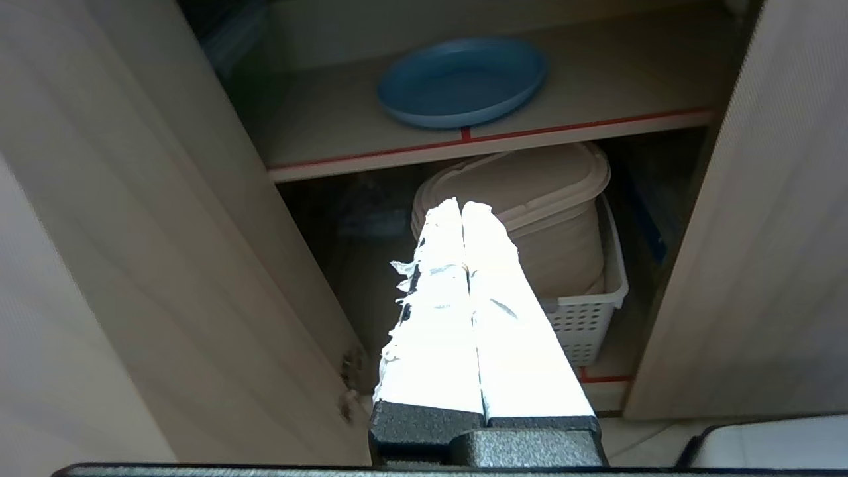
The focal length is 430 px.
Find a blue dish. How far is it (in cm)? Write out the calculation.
Position in the image: (464, 81)
Edges: (377, 95), (546, 70)
Size in the image = sqrt((546 - 377)^2 + (95 - 70)^2) = 171 px
Actual size: about 19.3 cm
Depth = focal length * actual size / size in the image = 430 * 19.3 / 171 = 48.5 cm
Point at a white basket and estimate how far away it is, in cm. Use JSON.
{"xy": [578, 313], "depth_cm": 56.1}
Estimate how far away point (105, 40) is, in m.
0.28
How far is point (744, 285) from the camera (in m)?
0.41
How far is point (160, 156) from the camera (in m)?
0.31
